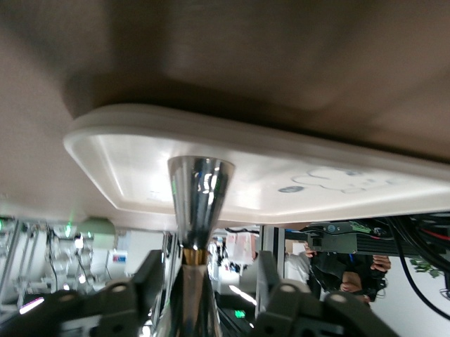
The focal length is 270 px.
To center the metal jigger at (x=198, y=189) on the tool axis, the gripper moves 0.003 m left and 0.057 m up.
